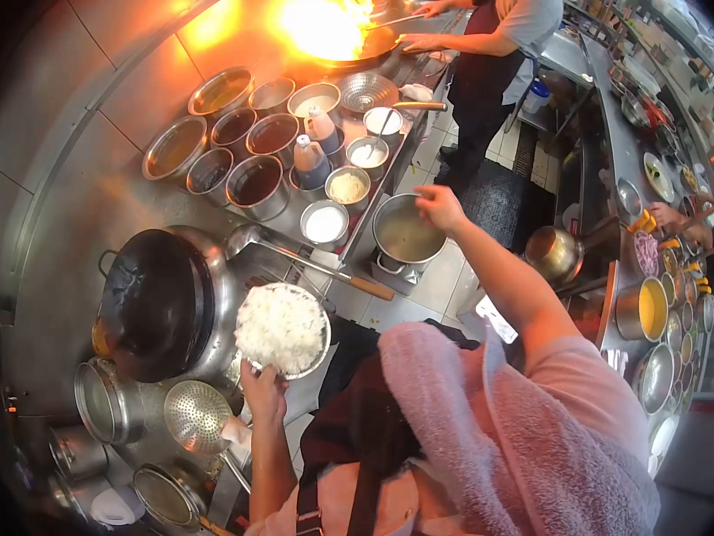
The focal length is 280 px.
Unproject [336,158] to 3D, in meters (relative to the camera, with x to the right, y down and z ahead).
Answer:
(-0.067, -0.342, 0.807)

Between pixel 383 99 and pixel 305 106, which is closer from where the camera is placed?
pixel 305 106

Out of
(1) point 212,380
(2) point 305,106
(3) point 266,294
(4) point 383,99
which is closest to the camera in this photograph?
(3) point 266,294

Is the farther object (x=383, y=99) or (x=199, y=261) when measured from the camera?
(x=383, y=99)

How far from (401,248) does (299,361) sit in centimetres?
67.4

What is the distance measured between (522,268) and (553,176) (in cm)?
178.5

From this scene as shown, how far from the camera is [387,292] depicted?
2.237 feet

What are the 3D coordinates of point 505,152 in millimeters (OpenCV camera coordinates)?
(1109, -879, 1710)

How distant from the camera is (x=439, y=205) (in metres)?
0.49

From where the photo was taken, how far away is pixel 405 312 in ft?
4.78

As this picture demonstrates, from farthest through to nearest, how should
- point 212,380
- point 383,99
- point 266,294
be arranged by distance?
point 383,99, point 212,380, point 266,294

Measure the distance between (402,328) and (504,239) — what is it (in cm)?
149.8

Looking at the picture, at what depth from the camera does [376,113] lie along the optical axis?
0.75m

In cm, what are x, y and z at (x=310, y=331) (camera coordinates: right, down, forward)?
(-7.6, 10.4, 43.7)

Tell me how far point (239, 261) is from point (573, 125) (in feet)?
7.86

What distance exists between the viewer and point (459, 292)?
145.9cm

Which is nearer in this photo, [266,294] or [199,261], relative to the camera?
[266,294]

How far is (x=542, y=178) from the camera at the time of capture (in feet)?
5.32

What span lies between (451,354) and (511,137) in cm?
216.4

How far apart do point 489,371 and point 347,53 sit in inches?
47.54

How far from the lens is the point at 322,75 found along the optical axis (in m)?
0.91

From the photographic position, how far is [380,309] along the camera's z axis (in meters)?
1.49

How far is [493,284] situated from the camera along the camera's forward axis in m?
0.41
